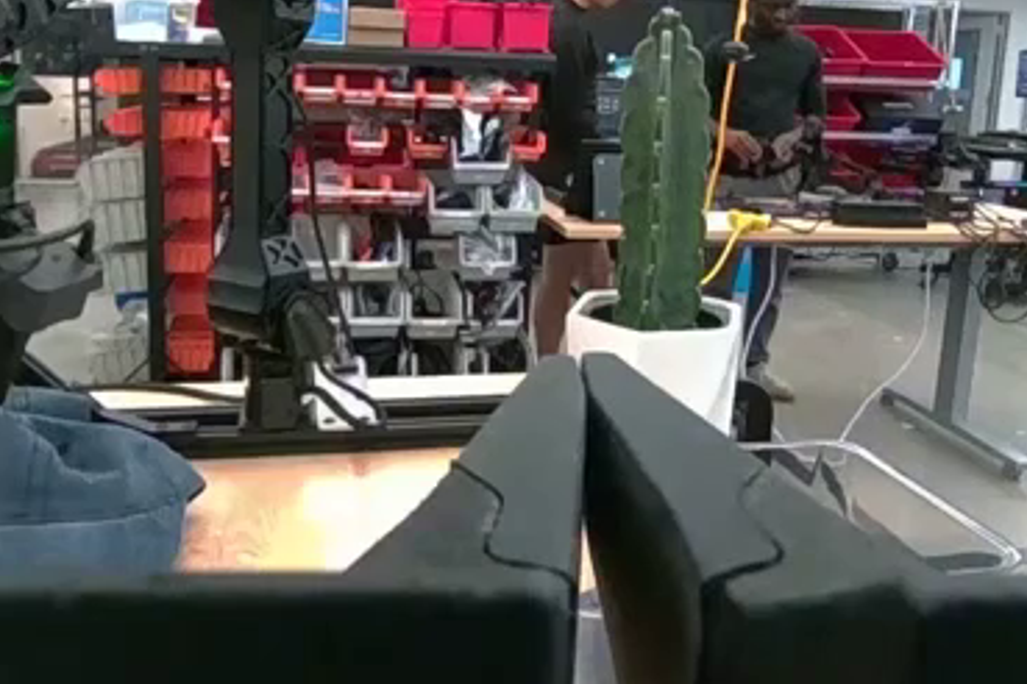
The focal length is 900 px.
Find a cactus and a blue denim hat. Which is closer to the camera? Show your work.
Cactus: at (663, 93), depth ≈ 67.3 cm
Blue denim hat: at (26, 499), depth ≈ 54.0 cm
Comparison: 54.0 < 67.3
Answer: blue denim hat
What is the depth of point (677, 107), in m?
0.676
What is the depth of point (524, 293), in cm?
250.1
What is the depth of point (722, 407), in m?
0.692
